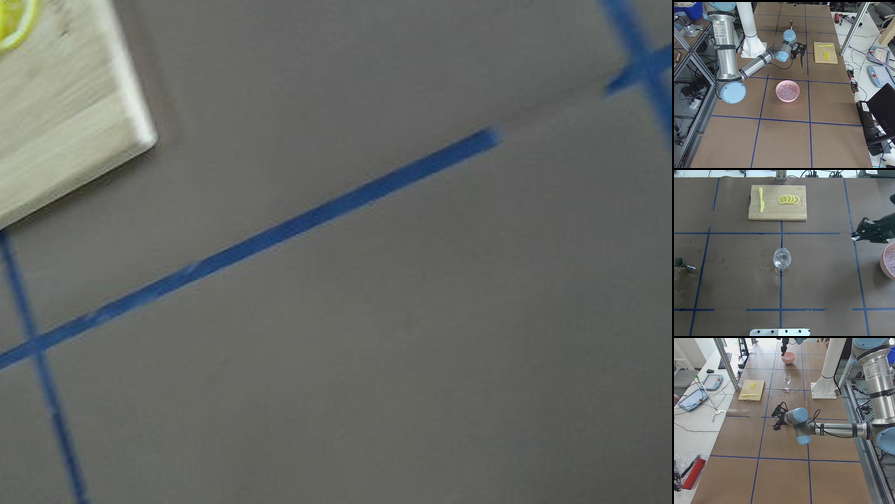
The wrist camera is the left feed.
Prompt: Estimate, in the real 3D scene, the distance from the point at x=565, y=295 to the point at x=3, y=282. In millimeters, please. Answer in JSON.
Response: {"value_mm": 359}

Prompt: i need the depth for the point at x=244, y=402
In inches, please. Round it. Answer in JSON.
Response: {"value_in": 17}

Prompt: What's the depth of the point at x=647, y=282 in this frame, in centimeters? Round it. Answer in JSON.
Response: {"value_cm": 35}

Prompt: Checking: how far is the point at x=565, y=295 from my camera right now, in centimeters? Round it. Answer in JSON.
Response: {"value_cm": 37}

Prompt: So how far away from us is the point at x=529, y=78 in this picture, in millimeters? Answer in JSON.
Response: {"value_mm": 372}

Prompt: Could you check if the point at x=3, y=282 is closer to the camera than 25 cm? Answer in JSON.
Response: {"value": false}

